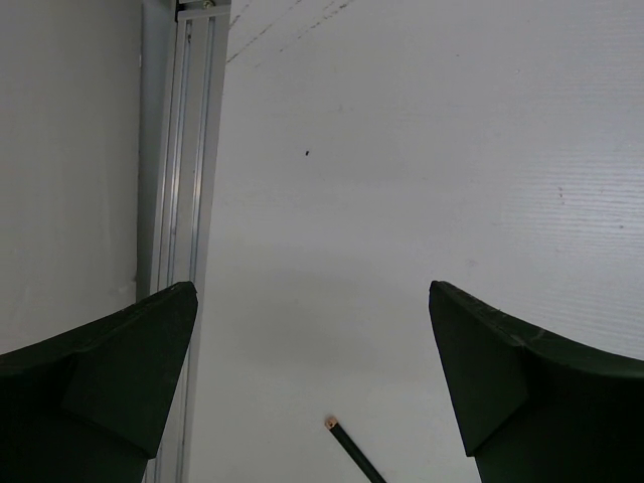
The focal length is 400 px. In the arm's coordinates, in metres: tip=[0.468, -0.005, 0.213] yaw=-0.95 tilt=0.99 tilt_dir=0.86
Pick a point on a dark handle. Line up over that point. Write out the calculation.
Dark handle: pixel (352, 454)
Going straight down, the gripper lands at: (393, 278)
Offset right in the image ≈ -0.039 m
Offset up in the image ≈ -0.153 m
Image right, in the arm's axes = (cos(yaw), sin(yaw)) = (cos(-0.95), sin(-0.95)) = (0.582, -0.813)
Image up, in the arm's axes = (-sin(yaw), cos(yaw)) = (0.813, 0.582)
Move = offset right * image right + offset up * image up = -0.039 * (0.582, -0.813) + (-0.153) * (0.813, 0.582) = (-0.147, -0.057) m
Target = tip + move = (0.468, -0.005) + (-0.147, -0.057) = (0.321, -0.062) m
Length of the move = sqrt((-0.147)^2 + (-0.057)^2) = 0.158 m
Lined up to begin with (within 0.02 m)? 0.158 >= 0.02, so no
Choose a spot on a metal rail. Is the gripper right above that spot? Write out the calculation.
Metal rail: pixel (186, 151)
Going straight down, the gripper lands at: (393, 278)
Offset right in the image ≈ -0.221 m
Offset up in the image ≈ 0.135 m
Image right, in the arm's axes = (cos(yaw), sin(yaw)) = (cos(-0.95), sin(-0.95)) = (0.582, -0.813)
Image up, in the arm's axes = (-sin(yaw), cos(yaw)) = (0.813, 0.582)
Move = offset right * image right + offset up * image up = -0.221 * (0.582, -0.813) + 0.135 * (0.813, 0.582) = (-0.019, 0.258) m
Target = tip + move = (0.468, -0.005) + (-0.019, 0.258) = (0.449, 0.253) m
Length of the move = sqrt((-0.019)^2 + 0.258^2) = 0.259 m
Lined up (within 0.02 m)? 0.259 >= 0.02, so no
